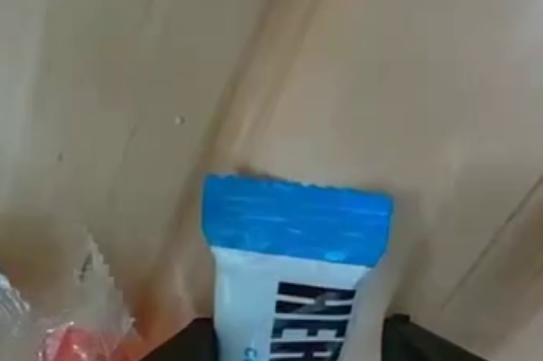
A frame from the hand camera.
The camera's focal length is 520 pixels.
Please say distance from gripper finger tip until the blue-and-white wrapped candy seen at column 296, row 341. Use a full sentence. Measured at the fingertips, my distance to the blue-and-white wrapped candy seen at column 296, row 341 is 0.008 m.
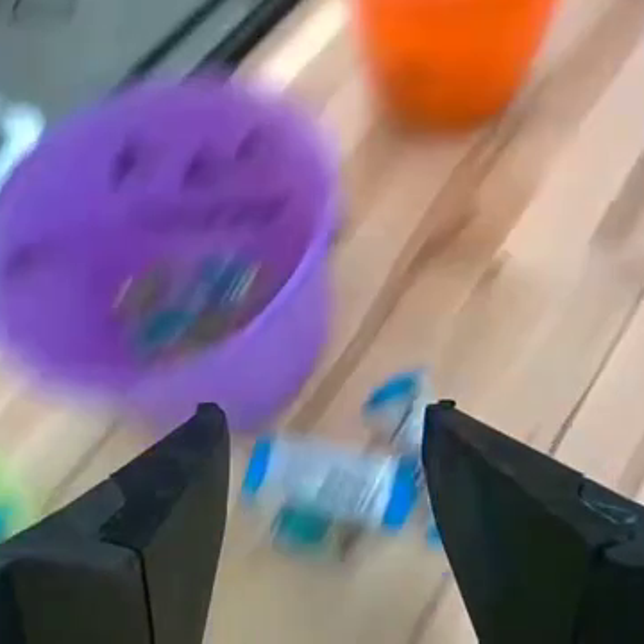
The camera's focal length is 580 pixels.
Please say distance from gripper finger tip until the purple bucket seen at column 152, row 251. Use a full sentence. Measured at the fingertips, my distance to the purple bucket seen at column 152, row 251 is 0.302 m.
